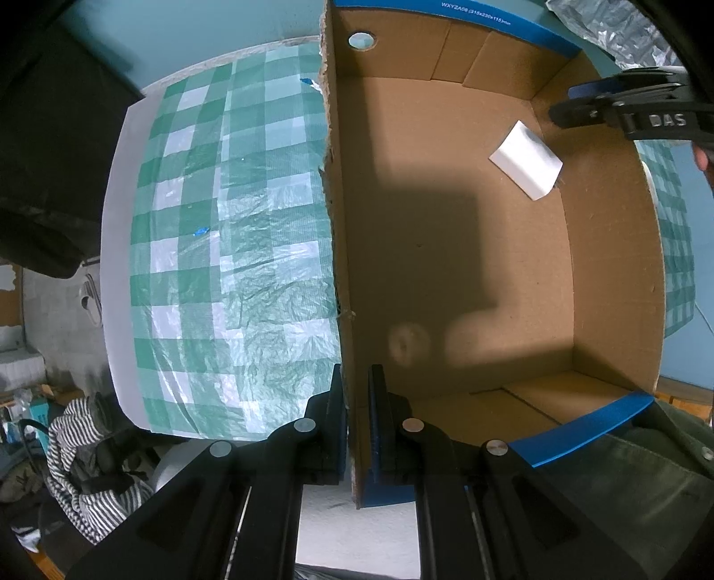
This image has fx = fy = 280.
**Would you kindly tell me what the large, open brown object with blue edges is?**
It is an open cardboard box.

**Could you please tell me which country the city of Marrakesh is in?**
Morocco.

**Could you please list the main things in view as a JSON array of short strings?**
["open cardboard box", "small white object", "green and white checked covering", "black gripper jaws", "black device marked DAS", "striped fabric", "light blue wall"]

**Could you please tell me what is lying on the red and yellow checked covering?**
The checked covering is actually green and white.

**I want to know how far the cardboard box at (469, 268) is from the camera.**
approx. 201 millimetres

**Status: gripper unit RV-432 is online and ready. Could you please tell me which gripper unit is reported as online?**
The gripper unit reported as online is RV-432.

